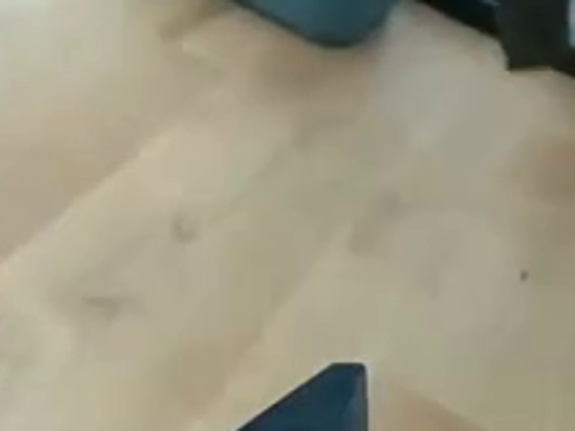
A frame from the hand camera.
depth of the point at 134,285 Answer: Roughly 351 millimeters
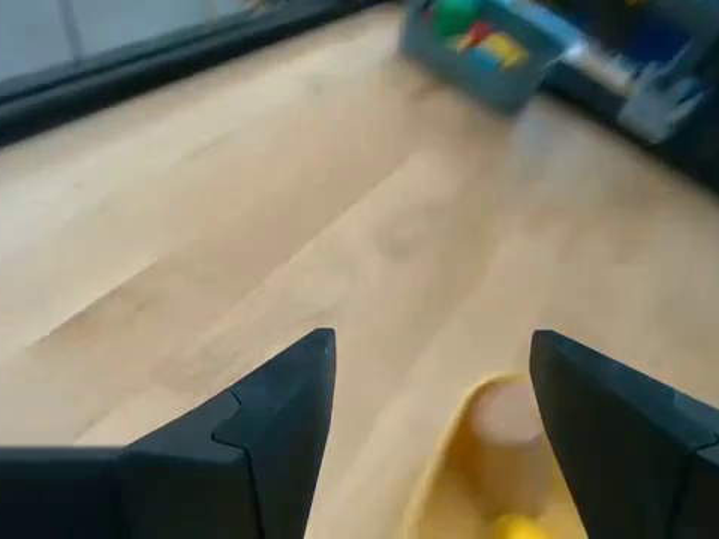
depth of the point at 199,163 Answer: Roughly 311 millimeters
